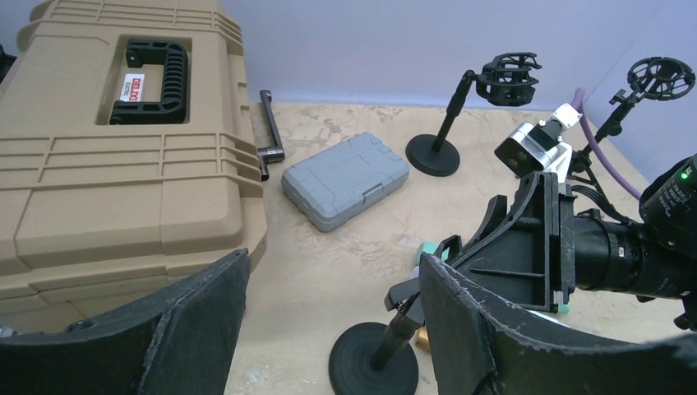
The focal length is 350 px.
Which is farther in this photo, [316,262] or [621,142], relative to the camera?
[621,142]

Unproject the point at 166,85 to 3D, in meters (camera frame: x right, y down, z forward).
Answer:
(-0.199, -0.121, 0.371)

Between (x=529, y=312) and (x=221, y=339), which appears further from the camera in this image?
(x=221, y=339)

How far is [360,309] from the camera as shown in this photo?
478 millimetres

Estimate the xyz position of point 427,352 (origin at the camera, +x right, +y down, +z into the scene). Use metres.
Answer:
(0.096, 0.197, 0.456)

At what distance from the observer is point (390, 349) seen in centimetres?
36.1

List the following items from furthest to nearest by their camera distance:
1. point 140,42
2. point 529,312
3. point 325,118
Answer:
1. point 325,118
2. point 140,42
3. point 529,312

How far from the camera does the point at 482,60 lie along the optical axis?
79.3cm

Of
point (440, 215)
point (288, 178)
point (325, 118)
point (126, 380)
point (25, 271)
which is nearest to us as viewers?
point (126, 380)

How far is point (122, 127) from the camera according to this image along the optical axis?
316 millimetres

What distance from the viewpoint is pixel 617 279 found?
10.22 inches

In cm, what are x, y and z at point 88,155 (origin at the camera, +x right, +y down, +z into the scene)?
(-21.9, -3.7, 28.8)

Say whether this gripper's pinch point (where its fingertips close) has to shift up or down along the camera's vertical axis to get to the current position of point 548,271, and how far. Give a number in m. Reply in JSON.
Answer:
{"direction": "down", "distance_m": 0.023}

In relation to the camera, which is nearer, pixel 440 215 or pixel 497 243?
pixel 497 243

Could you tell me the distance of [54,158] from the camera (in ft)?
0.920

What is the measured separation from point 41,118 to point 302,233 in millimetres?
327

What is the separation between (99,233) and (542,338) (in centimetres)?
28.7

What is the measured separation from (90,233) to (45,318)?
12.6 centimetres

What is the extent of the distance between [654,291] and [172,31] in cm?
55.7

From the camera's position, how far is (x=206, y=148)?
31.8cm

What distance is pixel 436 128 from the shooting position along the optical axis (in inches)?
30.55

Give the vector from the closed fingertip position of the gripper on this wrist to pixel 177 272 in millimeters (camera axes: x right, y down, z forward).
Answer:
(-132, 33, 130)

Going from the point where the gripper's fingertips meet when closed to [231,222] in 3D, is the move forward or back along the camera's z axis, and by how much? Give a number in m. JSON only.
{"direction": "forward", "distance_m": 0.131}

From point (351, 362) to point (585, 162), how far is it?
0.590 metres

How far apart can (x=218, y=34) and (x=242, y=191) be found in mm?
253

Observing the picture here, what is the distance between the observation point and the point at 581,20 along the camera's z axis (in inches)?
30.12

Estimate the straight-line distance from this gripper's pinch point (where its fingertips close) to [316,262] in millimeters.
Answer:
371
